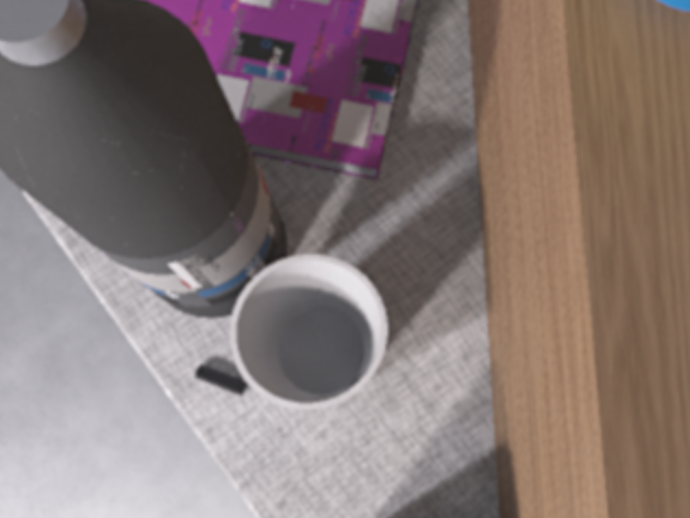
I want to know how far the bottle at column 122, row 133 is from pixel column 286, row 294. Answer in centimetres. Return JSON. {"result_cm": 21.6}
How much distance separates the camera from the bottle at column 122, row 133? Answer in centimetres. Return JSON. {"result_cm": 34.9}
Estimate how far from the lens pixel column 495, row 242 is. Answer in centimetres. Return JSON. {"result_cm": 51.9}
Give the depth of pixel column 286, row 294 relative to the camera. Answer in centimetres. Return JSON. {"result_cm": 55.1}
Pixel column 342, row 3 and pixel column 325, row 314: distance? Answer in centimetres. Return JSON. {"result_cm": 19.7}
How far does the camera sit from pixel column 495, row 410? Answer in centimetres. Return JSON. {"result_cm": 55.8}
